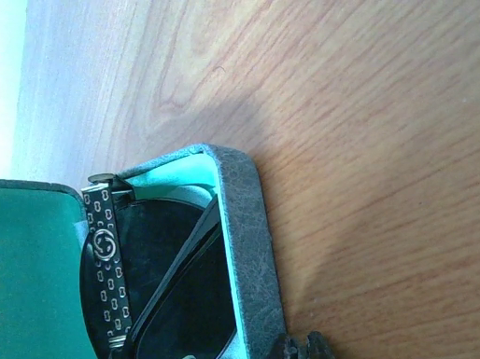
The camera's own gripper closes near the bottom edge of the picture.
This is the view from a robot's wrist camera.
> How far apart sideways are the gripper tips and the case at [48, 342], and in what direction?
Centering the tool tip on the case at [48, 342] calls for a sideways translation of 77 mm to the left.
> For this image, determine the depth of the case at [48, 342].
Looking through the camera, the case at [48, 342] is about 110 mm away.
